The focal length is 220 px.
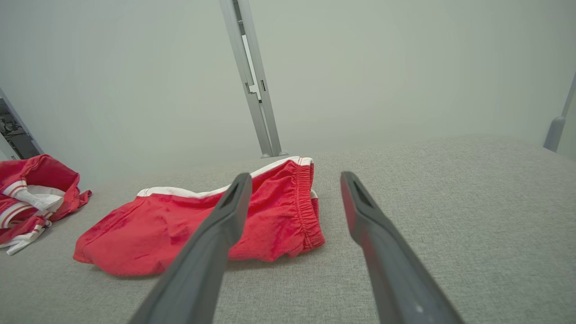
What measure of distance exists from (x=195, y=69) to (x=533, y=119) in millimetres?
1132

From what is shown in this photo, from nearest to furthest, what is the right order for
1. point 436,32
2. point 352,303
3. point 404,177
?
point 352,303, point 404,177, point 436,32

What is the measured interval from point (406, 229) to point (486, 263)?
74 mm

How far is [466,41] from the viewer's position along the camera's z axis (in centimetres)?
61.5

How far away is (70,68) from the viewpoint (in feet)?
2.464

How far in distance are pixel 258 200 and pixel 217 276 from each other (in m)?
0.199

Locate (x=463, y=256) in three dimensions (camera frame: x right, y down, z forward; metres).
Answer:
(0.172, 0.092, 0.210)

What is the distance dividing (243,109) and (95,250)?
593 millimetres

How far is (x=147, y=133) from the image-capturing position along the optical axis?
0.848m

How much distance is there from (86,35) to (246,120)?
23.54 inches

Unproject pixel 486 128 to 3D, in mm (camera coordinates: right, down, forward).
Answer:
(668, -110, 718)

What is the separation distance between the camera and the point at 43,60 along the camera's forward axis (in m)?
0.741

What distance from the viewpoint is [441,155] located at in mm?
378

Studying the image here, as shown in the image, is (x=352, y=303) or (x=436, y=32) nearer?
(x=352, y=303)

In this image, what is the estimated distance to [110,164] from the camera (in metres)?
0.929

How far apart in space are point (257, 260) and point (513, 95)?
0.915m

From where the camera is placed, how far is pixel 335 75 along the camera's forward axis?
69.1 cm

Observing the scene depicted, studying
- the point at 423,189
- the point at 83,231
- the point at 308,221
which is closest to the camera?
the point at 308,221

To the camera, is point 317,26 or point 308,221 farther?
point 317,26

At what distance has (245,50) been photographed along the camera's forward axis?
2.269ft

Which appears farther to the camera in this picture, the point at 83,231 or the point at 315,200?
the point at 83,231

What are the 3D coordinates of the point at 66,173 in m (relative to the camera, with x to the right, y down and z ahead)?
(-0.483, 0.025, 0.467)

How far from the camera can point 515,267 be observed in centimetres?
19.1
